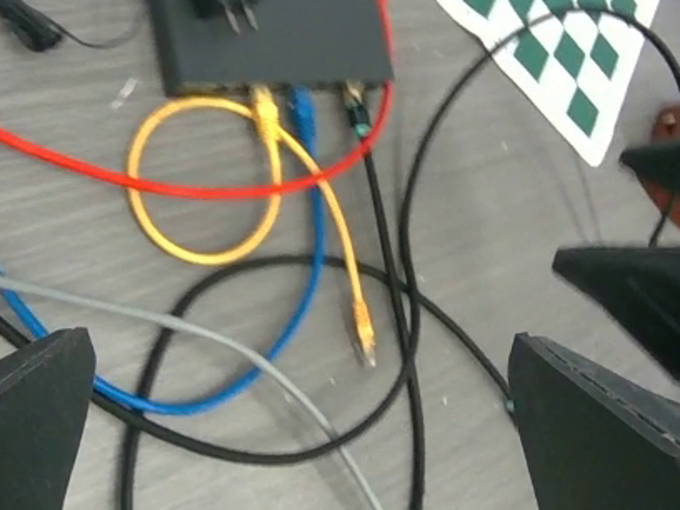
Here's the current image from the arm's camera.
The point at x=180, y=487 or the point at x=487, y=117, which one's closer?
The point at x=180, y=487.
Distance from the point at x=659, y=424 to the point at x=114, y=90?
37.2cm.
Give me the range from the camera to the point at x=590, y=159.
64.6cm.
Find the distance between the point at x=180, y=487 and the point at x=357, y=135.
24.7cm.
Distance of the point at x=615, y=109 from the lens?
68.0cm.
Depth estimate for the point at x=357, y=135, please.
48.3cm.
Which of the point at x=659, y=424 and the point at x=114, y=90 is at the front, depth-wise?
The point at x=659, y=424.
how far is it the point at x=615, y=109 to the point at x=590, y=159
7.0cm.
